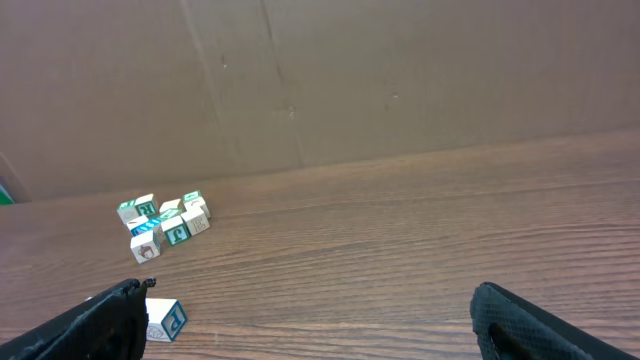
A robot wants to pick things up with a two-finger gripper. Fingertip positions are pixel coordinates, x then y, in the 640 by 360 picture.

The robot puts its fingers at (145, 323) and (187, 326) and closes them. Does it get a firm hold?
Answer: Yes

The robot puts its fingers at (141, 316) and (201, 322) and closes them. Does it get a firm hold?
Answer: Yes

